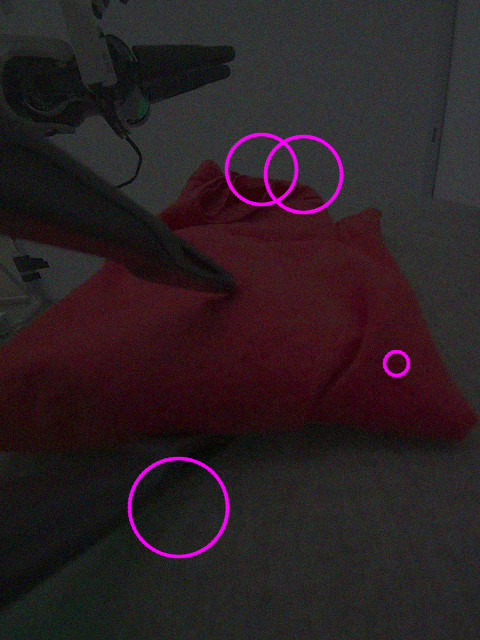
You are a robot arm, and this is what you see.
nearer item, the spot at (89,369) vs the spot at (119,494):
The spot at (119,494).
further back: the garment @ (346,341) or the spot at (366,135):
The spot at (366,135).
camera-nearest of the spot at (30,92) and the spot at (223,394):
The spot at (223,394).
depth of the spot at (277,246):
7 inches.
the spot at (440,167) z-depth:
35 inches.
